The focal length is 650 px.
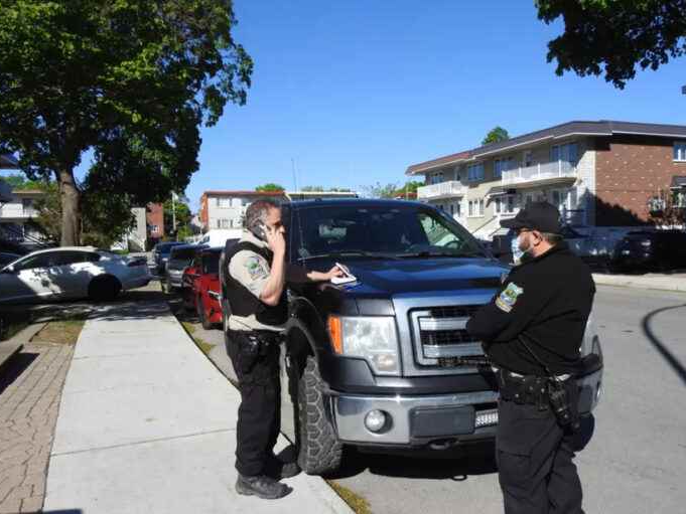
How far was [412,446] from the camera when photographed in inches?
145

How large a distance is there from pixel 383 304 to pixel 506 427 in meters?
1.09

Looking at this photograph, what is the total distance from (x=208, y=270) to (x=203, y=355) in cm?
313

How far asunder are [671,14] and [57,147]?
1665 centimetres

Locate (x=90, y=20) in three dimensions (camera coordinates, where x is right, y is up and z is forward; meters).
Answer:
(-3.85, 3.61, 10.05)

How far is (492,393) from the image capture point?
3759mm

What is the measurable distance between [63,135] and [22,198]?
6841 centimetres

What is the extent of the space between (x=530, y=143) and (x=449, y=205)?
14186 mm

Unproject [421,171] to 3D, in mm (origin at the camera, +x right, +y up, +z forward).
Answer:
(7122, 7750, 59061)

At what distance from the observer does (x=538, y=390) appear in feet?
9.53

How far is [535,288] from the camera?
2.86 meters

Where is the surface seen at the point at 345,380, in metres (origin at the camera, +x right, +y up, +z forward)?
(0.01, -0.72, 3.80)

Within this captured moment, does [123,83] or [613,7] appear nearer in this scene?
[123,83]

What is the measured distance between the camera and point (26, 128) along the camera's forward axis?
11.6 m

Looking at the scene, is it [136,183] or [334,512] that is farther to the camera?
[136,183]

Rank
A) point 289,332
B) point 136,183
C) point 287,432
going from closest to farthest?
point 289,332 < point 287,432 < point 136,183

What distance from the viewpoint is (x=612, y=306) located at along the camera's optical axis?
13433 mm

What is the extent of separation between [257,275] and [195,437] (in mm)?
1951

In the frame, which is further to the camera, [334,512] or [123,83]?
[123,83]

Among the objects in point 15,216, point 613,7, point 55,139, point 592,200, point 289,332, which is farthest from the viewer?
point 15,216

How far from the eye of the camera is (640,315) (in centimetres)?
1190

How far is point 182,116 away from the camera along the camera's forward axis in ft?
38.9

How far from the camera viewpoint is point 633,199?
3880cm
